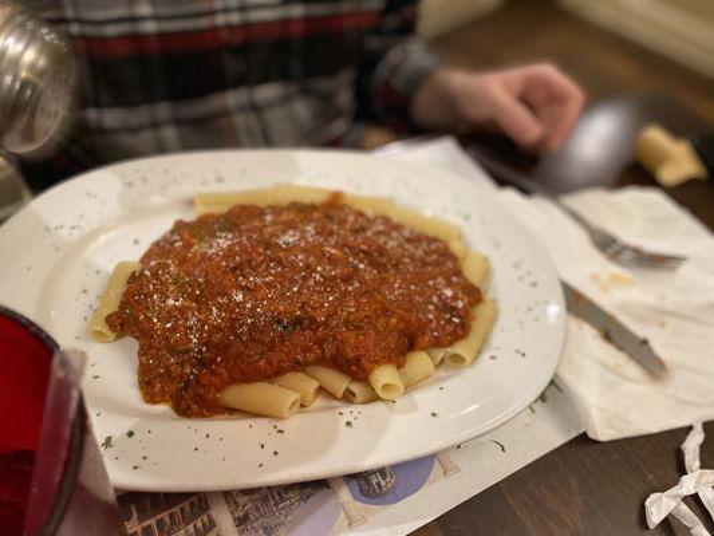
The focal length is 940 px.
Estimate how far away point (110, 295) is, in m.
0.510
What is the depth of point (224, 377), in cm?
48.6
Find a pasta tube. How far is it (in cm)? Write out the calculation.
Position in the image: (261, 399)
Endpoints: (220, 394), (299, 404)
Apparent size = √((299 - 220)² + (404 - 394)²) = 80 px
True size ≈ 4.0 cm
Distance = focal length · true size / apparent size = 940 · 4.0 / 80 = 47.0 cm
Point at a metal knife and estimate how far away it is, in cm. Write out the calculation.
Position in the image: (614, 331)
Endpoints: (561, 282), (666, 374)
Apparent size = √((666 - 561)² + (374 - 282)²) = 140 px
True size ≈ 8.2 cm
Distance = focal length · true size / apparent size = 940 · 8.2 / 140 = 55.1 cm
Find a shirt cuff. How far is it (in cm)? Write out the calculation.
Position in the image: (401, 82)
Endpoints: (386, 123), (417, 38)
Apparent size = √((417 - 386)² + (123 - 38)²) = 90 px
True size ≈ 7.3 cm
Distance = focal length · true size / apparent size = 940 · 7.3 / 90 = 76.2 cm
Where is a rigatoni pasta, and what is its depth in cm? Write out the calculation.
Position in the image: (291, 318)
Endpoints: (102, 298), (496, 306)
Apparent size = √((496 - 102)² + (306 - 298)²) = 394 px
True size ≈ 21.7 cm
Distance = focal length · true size / apparent size = 940 · 21.7 / 394 = 51.8 cm
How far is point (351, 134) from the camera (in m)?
0.775
